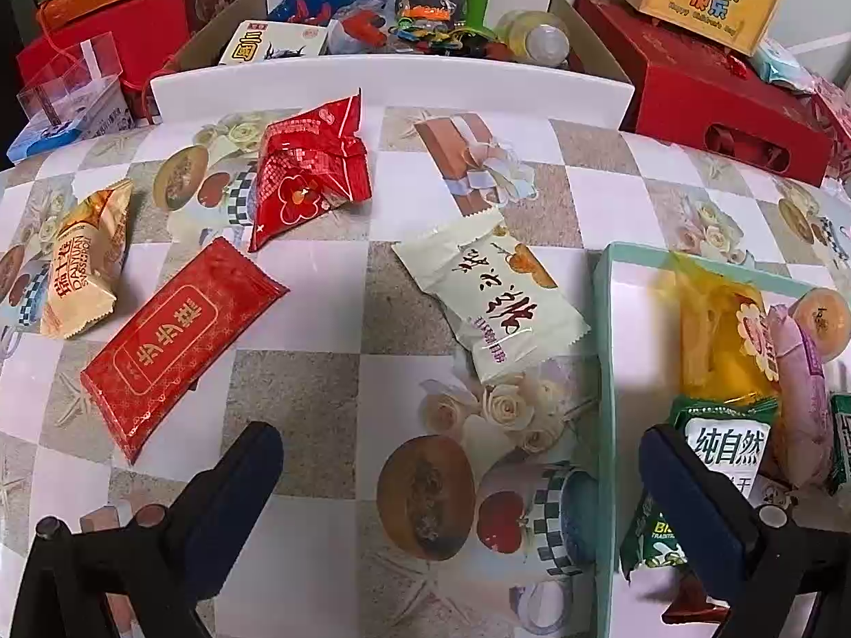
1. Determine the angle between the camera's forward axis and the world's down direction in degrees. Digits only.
29
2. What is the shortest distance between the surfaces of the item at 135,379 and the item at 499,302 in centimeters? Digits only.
5.8
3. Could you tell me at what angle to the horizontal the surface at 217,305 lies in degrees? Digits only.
6
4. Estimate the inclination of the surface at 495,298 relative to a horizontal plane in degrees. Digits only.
7
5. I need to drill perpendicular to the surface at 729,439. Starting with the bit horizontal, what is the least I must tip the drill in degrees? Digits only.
60
